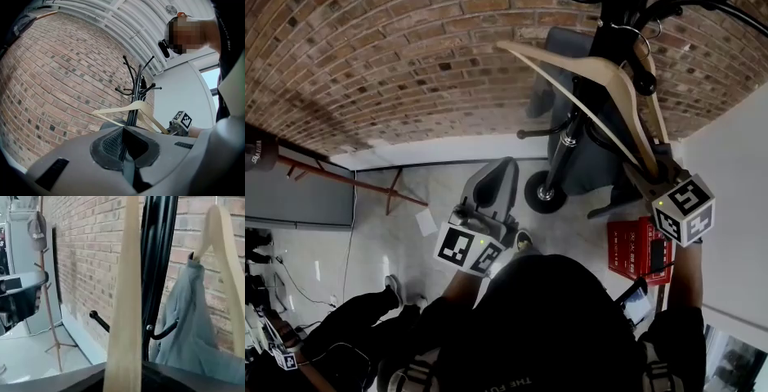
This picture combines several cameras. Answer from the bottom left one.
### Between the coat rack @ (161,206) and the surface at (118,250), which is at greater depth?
The surface at (118,250) is the farther one.

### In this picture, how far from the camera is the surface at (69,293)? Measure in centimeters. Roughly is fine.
Depth: 150 cm.

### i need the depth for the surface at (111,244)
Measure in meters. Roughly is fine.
The surface at (111,244) sits about 0.72 m away.

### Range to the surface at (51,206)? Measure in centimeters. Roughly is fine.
The surface at (51,206) sits about 160 cm away.

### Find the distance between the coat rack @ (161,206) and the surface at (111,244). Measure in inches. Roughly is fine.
About 24 in apart.

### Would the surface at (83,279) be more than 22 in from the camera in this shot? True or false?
true

